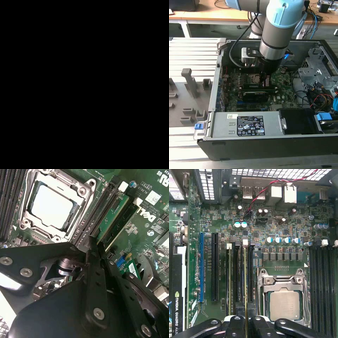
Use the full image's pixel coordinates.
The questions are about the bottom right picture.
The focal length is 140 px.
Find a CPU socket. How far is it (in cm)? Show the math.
Location: (285, 301)
Edges: (257, 297), (308, 297)
Size in the image = 308 - 257 = 51 px
Physical size ≈ 7.4 cm
Depth = focal length · physical size / size in the image = 140 · 7.4 / 51 = 20.3 cm
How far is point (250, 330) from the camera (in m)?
0.118
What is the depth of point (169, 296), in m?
0.180
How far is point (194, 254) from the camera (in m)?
0.142
